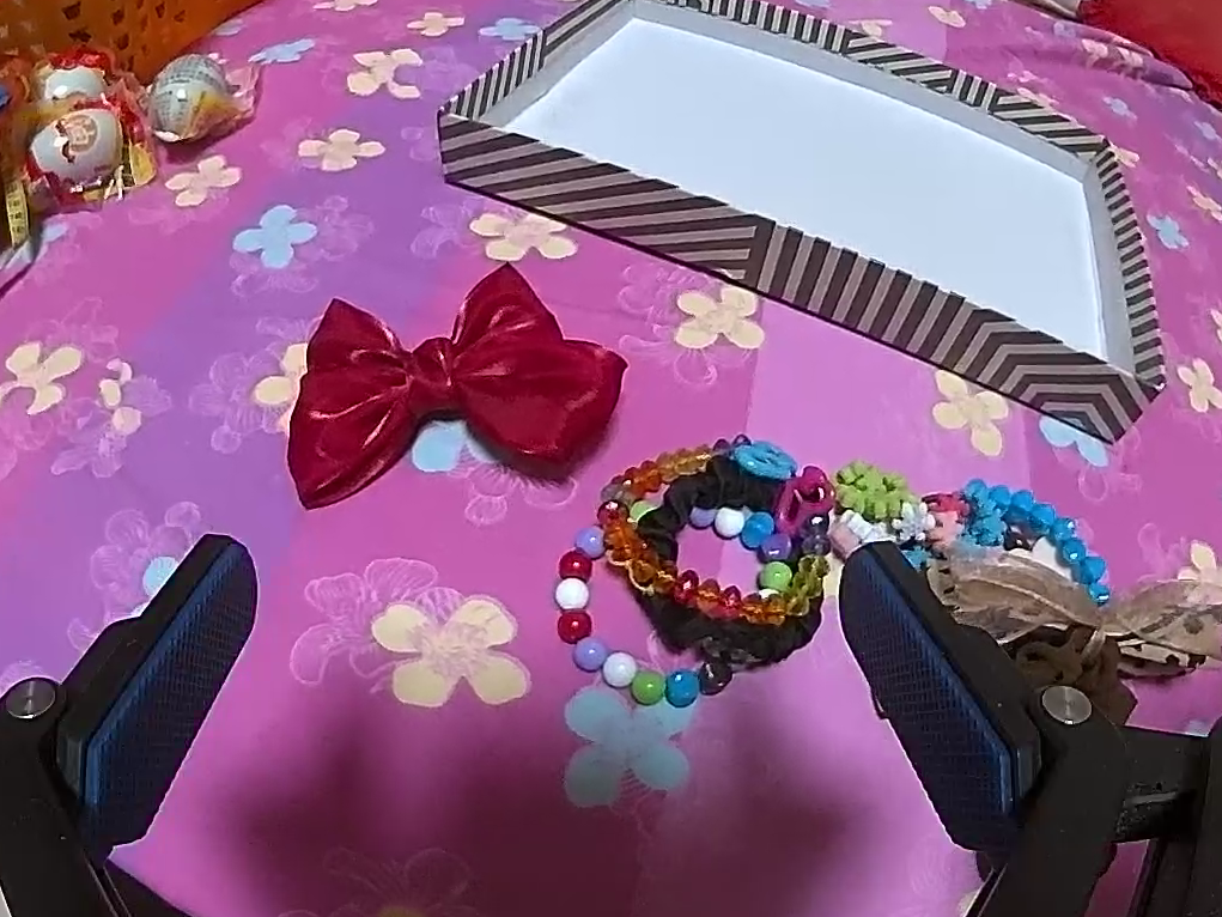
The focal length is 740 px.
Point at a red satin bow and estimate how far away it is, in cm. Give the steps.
Location: (534, 394)
Opposite edges: (294, 406), (611, 352)
Size in the image = sqrt((611 - 294)^2 + (406 - 352)^2) = 322 px
Actual size ≈ 10.6 cm
Depth = focal length * actual size / size in the image = 740 * 10.6 / 322 = 24.4 cm
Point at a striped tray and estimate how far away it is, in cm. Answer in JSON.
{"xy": [773, 259], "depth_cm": 27.2}
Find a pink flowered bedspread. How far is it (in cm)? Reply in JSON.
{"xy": [707, 902], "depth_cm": 14.6}
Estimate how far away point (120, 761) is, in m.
0.06
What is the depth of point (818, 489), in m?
0.21
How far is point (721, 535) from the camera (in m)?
0.22
